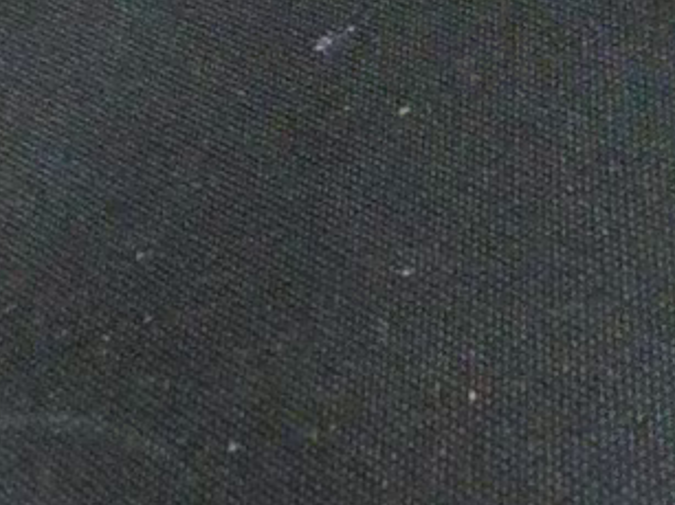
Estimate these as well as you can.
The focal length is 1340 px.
(1) How much distance separates the camera from the spot at pixel (337,156) in inches?
Solution: 5.4
(2) Distance of the spot at pixel (524,185) from the lens in inches?
Solution: 5.1
(3) What's the as-the-crow-flies distance from the spot at pixel (405,257) to the spot at pixel (82,251) in inches?
Solution: 1.4
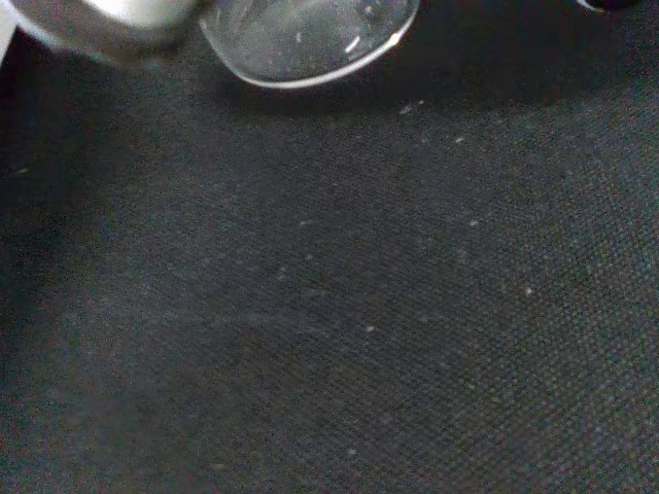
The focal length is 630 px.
(4) How much distance separates the camera from the spot at pixel (527,211) in inches?
Solution: 3.7
(5) Distance of the spot at pixel (184,474) from the lens in inches?
Solution: 3.2
(6) What's the as-the-crow-flies distance from the spot at pixel (7,329) to the spot at pixel (180,464) in inches?
Solution: 1.8
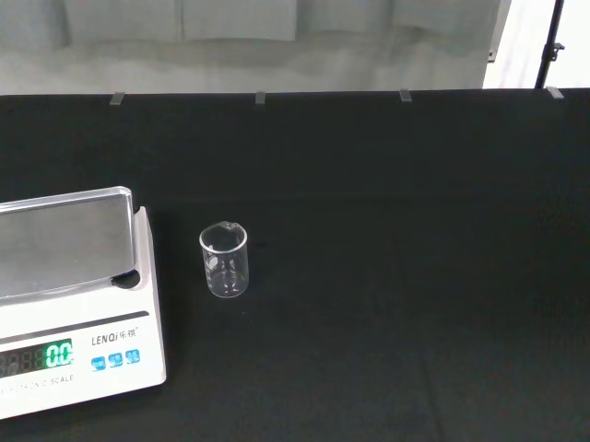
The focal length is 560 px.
(7) How much distance separates the camera from the spot at pixel (19,20) in inches?
Solution: 45.3
(8) Distance of the spot at pixel (468,245) from the lens in inches?
Solution: 28.9
(9) What's the as-the-crow-flies distance from the spot at pixel (422,195) to the spot at pixel (351,29) in inches?
Solution: 21.3
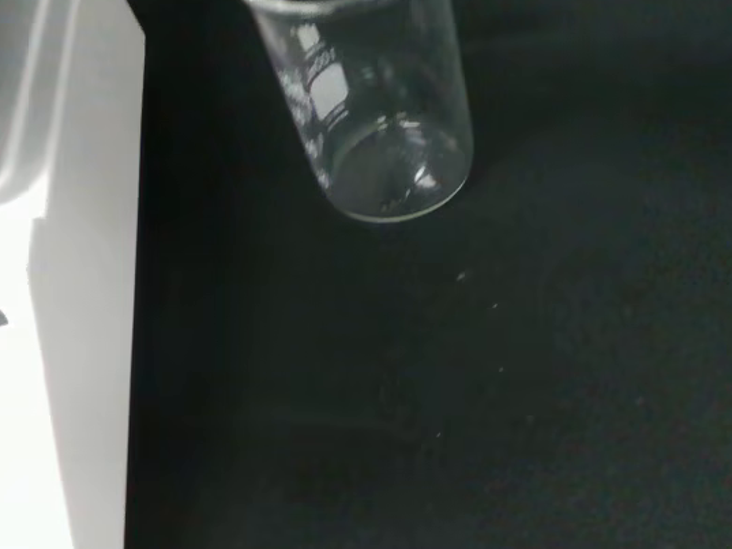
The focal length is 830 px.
(10) How much distance separates the camera from the spot at pixel (729,184) in inches?
Solution: 9.0
(11) Distance of the spot at pixel (85,176) from the lens in inches?
Solution: 9.0
(12) What's the as-the-crow-flies distance from the spot at pixel (729,184) to the spot at pixel (37,540) in inches?
Solution: 7.5
